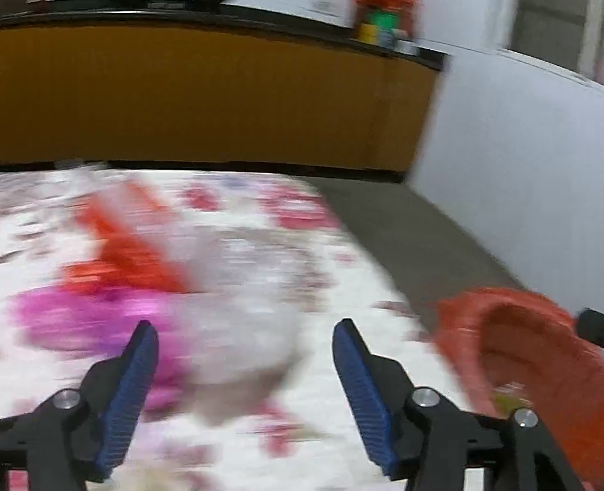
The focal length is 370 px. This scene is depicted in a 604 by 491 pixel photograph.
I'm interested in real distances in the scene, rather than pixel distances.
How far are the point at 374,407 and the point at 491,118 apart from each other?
6.304 feet

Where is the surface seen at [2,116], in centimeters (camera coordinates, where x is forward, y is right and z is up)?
(111.0, -128.1, 57.2)

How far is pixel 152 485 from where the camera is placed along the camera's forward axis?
0.492ft

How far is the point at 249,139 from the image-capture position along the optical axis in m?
1.674

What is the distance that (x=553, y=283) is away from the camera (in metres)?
1.332

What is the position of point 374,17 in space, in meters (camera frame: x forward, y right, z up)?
(1.897, 0.495, 1.382)

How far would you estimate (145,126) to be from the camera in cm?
144.1

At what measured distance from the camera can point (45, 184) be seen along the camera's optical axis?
367mm

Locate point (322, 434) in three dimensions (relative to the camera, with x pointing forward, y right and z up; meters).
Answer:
(0.206, 0.016, -0.118)

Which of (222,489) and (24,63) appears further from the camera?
(24,63)

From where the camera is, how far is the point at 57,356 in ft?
0.646

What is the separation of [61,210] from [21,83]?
4.401 feet

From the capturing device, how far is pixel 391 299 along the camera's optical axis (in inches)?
13.38

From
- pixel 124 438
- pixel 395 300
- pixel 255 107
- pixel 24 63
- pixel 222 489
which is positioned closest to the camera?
pixel 124 438

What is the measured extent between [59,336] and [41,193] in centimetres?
24.2

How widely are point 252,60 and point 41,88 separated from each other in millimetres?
949

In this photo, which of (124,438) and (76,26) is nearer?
(124,438)

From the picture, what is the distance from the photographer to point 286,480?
0.573 ft

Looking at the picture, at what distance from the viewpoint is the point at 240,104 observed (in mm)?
1560

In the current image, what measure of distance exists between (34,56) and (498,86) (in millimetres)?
2151

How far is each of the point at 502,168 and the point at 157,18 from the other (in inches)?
67.16

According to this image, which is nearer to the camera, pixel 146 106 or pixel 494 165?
pixel 146 106

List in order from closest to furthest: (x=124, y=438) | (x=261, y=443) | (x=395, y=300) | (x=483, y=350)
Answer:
(x=124, y=438) < (x=261, y=443) < (x=395, y=300) < (x=483, y=350)
